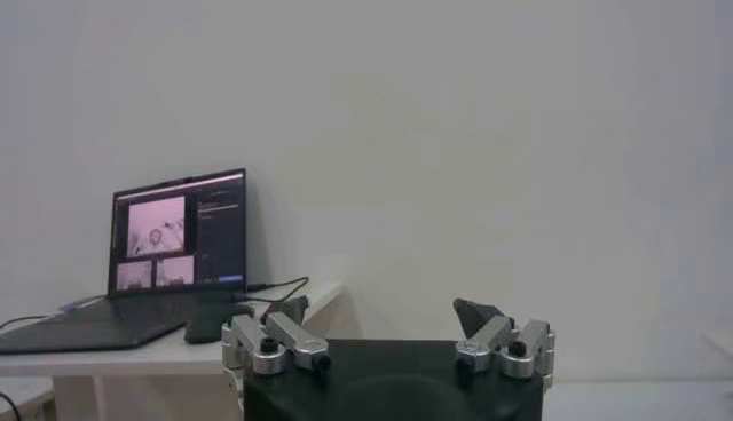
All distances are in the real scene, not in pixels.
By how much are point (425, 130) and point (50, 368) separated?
2.166ft

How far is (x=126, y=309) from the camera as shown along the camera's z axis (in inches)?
27.04

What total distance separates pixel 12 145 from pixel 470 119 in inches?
46.14

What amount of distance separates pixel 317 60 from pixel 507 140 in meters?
0.40

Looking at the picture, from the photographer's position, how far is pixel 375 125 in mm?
716

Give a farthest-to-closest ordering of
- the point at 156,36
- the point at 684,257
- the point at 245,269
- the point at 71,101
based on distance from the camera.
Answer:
the point at 71,101
the point at 156,36
the point at 245,269
the point at 684,257

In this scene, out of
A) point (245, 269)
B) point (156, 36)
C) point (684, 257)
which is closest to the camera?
point (684, 257)

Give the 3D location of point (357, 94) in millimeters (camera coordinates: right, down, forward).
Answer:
(-20, -226, 724)

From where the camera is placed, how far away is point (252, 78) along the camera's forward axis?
78.8cm

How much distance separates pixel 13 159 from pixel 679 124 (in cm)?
148.6

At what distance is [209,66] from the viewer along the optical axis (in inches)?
32.18

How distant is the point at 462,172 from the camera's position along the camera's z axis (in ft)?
2.21

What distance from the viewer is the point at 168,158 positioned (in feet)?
2.80

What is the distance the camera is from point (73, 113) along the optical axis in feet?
3.05

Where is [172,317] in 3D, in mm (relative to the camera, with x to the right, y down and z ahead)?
(-309, 166, 589)

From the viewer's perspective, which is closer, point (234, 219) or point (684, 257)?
point (684, 257)

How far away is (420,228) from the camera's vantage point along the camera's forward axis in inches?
27.41

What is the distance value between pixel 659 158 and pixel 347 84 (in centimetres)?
54.5

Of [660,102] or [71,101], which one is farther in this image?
[71,101]

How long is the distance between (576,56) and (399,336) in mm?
579

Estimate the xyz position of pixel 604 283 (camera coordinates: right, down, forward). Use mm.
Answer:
(387, 117, 614)

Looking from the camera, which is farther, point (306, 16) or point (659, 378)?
point (306, 16)

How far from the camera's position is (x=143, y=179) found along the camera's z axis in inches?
34.43
